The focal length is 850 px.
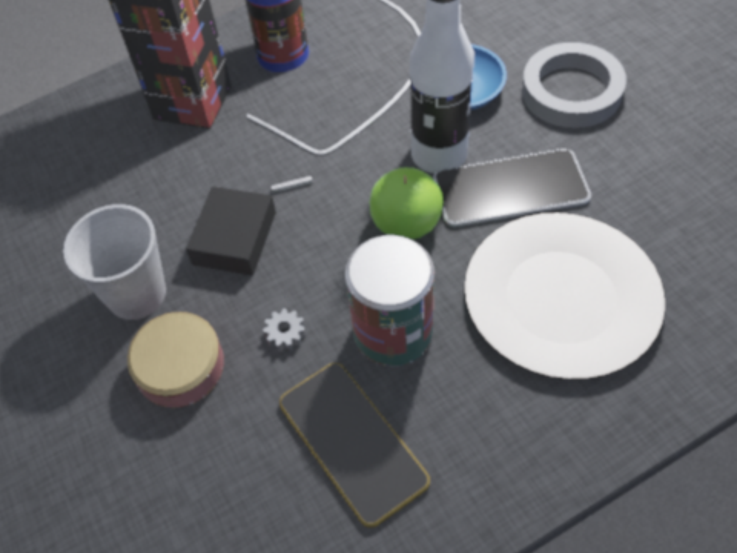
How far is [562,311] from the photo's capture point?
0.804m

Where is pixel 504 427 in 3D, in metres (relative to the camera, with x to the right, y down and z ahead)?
(0.116, 0.130, 0.750)

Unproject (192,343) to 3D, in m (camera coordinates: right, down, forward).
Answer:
(-0.161, 0.061, 0.768)

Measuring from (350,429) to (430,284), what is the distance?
5.85 inches

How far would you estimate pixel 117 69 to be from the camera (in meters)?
1.019

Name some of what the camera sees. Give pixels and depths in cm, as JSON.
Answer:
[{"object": "phone", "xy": [355, 444], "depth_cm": 73.9}, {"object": "can", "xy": [390, 300], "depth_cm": 69.6}]

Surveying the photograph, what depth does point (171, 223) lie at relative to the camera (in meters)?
0.887

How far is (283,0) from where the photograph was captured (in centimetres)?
91.4

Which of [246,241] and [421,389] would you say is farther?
[246,241]

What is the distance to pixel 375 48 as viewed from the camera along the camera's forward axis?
1.012 meters

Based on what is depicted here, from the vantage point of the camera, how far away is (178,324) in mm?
779

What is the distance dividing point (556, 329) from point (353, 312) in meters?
0.194

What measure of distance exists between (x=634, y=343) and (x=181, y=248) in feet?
1.469

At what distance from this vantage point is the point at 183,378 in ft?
2.459

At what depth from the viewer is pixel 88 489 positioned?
0.735 m

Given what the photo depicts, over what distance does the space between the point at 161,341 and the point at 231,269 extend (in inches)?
4.43
